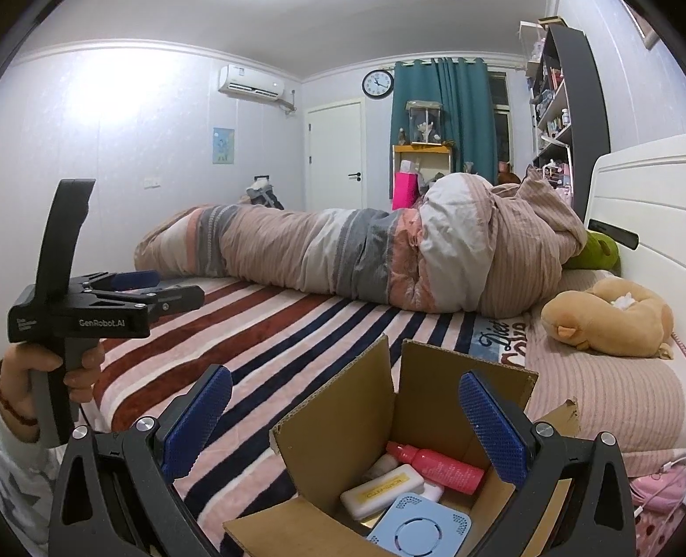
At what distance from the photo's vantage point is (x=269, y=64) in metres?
2.493

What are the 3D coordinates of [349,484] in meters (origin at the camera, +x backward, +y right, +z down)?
(-0.219, 0.007, 0.211)

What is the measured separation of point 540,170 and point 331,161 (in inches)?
97.76

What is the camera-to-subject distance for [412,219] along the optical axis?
0.677 metres

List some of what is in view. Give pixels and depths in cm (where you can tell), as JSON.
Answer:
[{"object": "pink-red bottle", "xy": [436, 466], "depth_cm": 22.3}, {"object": "cream tube", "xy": [383, 490], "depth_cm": 20.6}, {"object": "open cardboard box", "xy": [436, 387], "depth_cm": 22.9}, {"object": "green plush", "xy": [598, 250]}, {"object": "pink pillow", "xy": [607, 400]}, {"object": "tan plush toy", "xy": [607, 316]}]

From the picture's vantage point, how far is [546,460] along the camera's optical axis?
0.045 m

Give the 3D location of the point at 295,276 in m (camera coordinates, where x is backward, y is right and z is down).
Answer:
(-0.770, -0.136, -0.005)

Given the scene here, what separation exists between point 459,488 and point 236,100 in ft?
10.961

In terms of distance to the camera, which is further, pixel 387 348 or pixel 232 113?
pixel 232 113

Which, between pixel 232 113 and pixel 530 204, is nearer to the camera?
pixel 530 204

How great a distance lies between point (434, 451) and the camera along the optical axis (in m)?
0.243

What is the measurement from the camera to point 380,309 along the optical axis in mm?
711

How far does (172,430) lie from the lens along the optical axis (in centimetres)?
6.0

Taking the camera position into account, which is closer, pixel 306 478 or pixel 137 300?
pixel 137 300

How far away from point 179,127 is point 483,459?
9.475 ft

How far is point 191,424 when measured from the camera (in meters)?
0.069

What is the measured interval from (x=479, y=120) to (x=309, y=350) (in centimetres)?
286.5

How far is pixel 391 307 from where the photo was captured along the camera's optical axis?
72.3 cm
